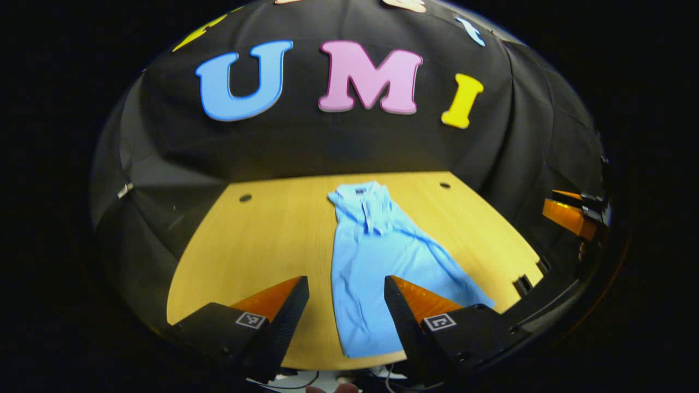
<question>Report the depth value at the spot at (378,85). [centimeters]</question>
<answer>45.6 cm</answer>
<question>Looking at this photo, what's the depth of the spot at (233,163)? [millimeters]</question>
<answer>560 mm</answer>
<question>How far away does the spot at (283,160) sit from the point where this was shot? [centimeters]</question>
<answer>61.5 cm</answer>
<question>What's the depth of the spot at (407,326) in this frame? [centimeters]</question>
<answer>7.4 cm</answer>
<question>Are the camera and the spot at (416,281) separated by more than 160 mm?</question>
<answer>Yep</answer>
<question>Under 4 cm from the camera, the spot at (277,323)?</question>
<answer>Nope</answer>
